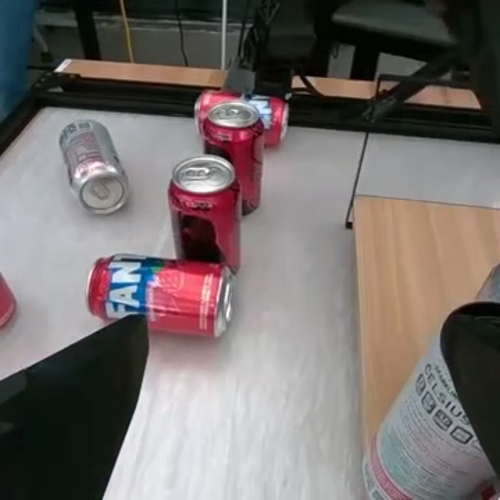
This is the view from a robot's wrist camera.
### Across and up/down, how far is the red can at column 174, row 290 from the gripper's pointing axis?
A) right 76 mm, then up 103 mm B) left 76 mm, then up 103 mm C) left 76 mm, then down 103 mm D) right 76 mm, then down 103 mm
C)

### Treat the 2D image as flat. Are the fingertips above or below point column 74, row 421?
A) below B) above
B)

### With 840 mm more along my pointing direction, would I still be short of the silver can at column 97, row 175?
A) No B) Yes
A)

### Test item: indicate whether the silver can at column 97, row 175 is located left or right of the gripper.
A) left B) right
A)

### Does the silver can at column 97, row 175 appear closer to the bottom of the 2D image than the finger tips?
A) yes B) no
B)

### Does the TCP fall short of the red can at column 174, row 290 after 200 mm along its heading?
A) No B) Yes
B)

